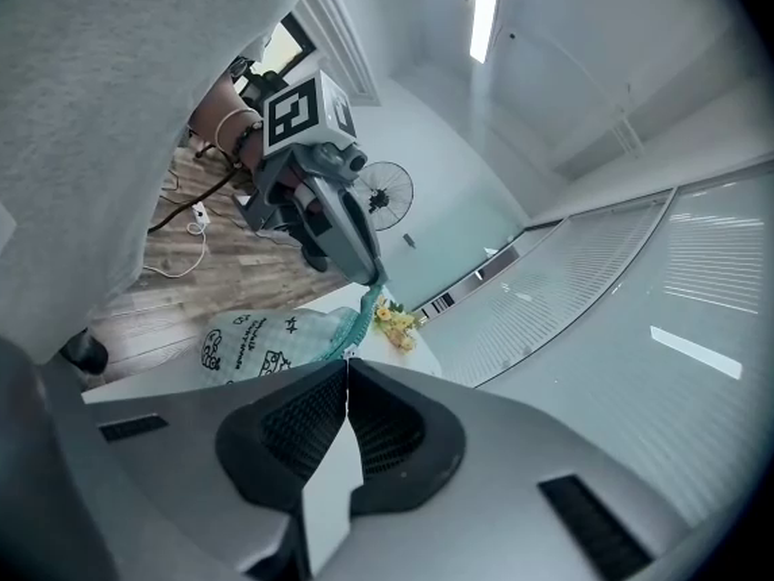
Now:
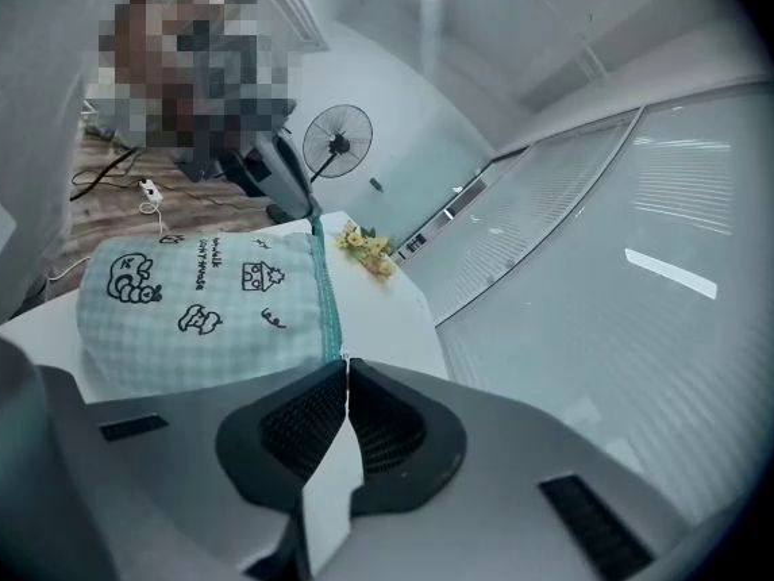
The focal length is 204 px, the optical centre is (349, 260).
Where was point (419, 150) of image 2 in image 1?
[455, 212]
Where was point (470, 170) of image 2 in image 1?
[503, 237]
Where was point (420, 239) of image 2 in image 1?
[448, 300]
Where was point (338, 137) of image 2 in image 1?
[380, 192]
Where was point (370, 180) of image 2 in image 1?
[404, 235]
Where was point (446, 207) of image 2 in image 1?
[477, 269]
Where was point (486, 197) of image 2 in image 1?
[519, 268]
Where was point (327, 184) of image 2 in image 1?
hidden
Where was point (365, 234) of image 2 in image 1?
[393, 308]
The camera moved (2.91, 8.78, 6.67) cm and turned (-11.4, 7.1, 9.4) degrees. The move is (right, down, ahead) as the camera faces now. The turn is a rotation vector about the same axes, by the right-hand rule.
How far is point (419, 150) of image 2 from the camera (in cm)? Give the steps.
Same point in image 1: (455, 212)
Lens distortion: too large to triangulate
Depth ≈ 233.2 cm
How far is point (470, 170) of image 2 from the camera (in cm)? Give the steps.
Same point in image 1: (503, 237)
Lens distortion: too large to triangulate
Depth ≈ 226.3 cm
